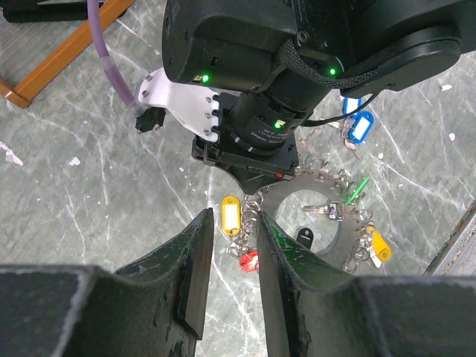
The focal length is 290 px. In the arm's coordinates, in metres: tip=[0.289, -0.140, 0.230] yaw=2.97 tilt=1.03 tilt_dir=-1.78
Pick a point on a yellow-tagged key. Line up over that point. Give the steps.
Yellow-tagged key: pixel (230, 204)
Where the gripper would land: (232, 222)
Offset right in the picture ≈ -0.002 m
Offset up in the picture ≈ 0.023 m
Picture right, in the arm's axes = (cos(yaw), sin(yaw)) = (cos(2.97), sin(2.97)) = (-0.985, 0.171)
Picture up, in the arm's axes = (-sin(yaw), cos(yaw)) = (-0.171, -0.985)
Move = offset right × picture right + offset up × picture up = -0.002 × (-0.985, 0.171) + 0.023 × (-0.171, -0.985) = (-0.002, -0.023) m
Goal = tip + move = (0.289, -0.140) + (-0.002, -0.023) = (0.287, -0.163) m
Length of the move = √((-0.002)² + (-0.023)²) = 0.023 m
Lined up before the move (within 0.02 m)? 0.023 ≥ 0.02, so no
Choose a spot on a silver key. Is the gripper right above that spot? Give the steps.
Silver key: pixel (347, 143)
Where the gripper would land: (232, 222)
Offset right in the picture ≈ 0.153 m
Offset up in the picture ≈ 0.105 m
Picture right, in the arm's axes = (cos(yaw), sin(yaw)) = (cos(2.97), sin(2.97)) = (-0.985, 0.171)
Picture up, in the arm's axes = (-sin(yaw), cos(yaw)) = (-0.171, -0.985)
Move = offset right × picture right + offset up × picture up = 0.153 × (-0.985, 0.171) + 0.105 × (-0.171, -0.985) = (-0.169, -0.077) m
Goal = tip + move = (0.289, -0.140) + (-0.169, -0.077) = (0.120, -0.217) m
Length of the move = √((-0.169)² + (-0.077)²) = 0.186 m
Lined up (within 0.02 m)? 0.186 ≥ 0.02, so no
